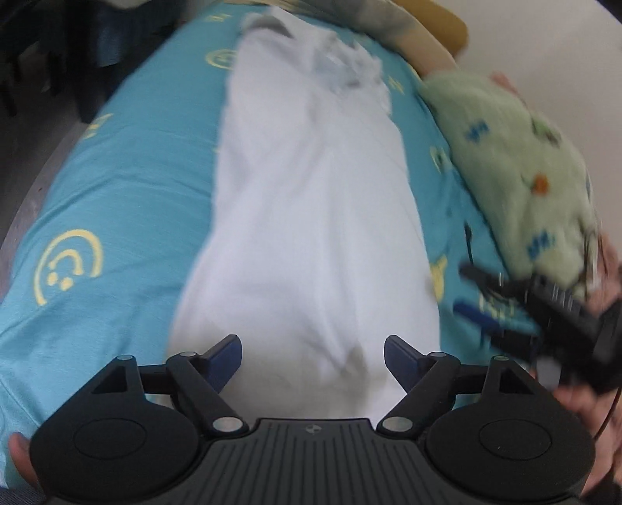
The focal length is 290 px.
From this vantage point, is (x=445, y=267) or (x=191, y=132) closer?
(x=191, y=132)

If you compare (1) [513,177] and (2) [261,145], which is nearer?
(2) [261,145]

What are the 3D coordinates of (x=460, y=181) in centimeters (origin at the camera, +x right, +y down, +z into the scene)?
(26.8, -16.3, 46.4)

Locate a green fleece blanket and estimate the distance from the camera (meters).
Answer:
[525,162], 0.384 meters

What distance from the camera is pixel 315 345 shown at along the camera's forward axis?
0.712 feet

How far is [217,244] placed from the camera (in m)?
0.22

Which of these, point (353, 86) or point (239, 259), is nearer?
point (239, 259)

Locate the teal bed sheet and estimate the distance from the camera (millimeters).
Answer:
(128, 175), 224 millimeters

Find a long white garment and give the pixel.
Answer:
(311, 218)

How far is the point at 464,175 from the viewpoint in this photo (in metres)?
0.48

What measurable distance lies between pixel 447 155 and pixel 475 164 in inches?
2.34

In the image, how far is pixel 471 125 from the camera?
436 mm

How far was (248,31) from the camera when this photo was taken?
12.57 inches

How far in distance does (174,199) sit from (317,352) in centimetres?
18.0

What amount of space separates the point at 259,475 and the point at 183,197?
9.66 inches

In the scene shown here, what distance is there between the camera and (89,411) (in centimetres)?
5.2

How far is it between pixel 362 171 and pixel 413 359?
0.25 m

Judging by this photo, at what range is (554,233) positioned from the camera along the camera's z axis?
0.37 meters

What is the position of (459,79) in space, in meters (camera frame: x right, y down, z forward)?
(0.286, -0.377, 0.423)

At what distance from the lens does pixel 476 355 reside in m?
0.30
